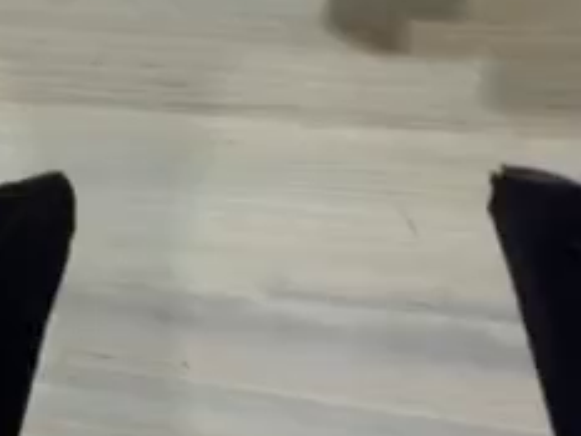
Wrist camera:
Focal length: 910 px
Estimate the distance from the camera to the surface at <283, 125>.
Approximately 40 cm
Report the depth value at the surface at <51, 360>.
Approximately 49 cm
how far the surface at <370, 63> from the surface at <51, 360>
Approximately 24 cm
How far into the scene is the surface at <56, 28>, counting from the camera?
Approximately 40 cm
